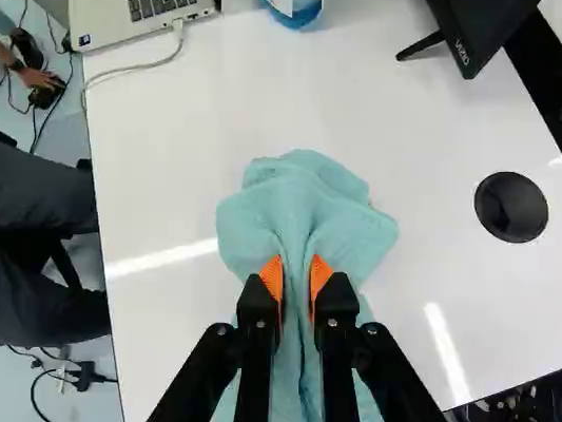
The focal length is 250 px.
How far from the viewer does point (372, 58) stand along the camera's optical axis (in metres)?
0.356

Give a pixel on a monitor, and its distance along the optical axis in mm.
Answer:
[484, 0], 243 mm

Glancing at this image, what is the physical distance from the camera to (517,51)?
34.1 centimetres

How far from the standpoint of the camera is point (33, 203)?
0.557 meters

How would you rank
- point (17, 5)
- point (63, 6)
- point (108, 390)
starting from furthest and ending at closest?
1. point (17, 5)
2. point (63, 6)
3. point (108, 390)

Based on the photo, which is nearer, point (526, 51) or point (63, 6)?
point (526, 51)

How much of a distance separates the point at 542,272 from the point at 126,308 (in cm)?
48.3

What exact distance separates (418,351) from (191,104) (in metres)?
0.415

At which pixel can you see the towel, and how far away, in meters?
(309, 207), 0.185 meters

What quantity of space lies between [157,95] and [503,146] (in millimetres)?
466

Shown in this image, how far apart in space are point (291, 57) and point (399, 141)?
0.194 meters

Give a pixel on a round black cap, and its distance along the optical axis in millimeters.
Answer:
[511,207], 287 millimeters

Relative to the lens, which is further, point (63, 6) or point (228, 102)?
point (63, 6)

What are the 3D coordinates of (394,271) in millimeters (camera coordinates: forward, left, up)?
(282, -132, -70)

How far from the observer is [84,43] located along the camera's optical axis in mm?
384

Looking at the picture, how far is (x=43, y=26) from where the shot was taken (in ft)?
4.958

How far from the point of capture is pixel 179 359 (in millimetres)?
275

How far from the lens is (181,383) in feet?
0.320

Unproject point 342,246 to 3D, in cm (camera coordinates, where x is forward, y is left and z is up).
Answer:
(18.8, -4.7, -2.7)

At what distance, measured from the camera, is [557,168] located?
295 millimetres
